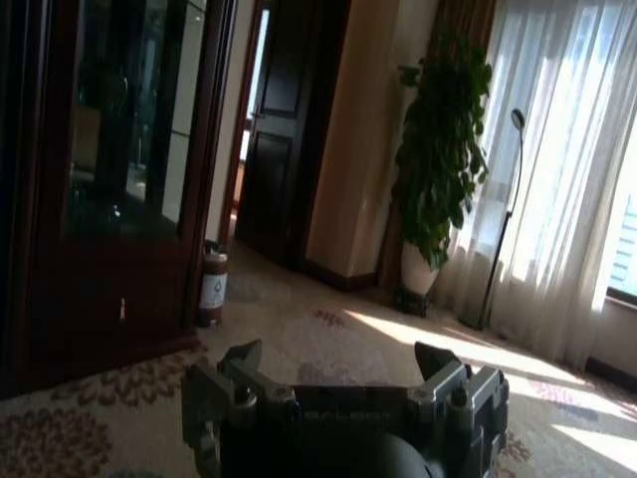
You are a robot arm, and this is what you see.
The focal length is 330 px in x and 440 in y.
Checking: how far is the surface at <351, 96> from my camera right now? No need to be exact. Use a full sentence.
The estimated depth of the surface at <351, 96> from the camera is 255 centimeters.
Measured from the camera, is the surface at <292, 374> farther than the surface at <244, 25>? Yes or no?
no
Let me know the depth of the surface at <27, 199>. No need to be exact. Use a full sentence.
The surface at <27, 199> is at a depth of 81 centimeters.
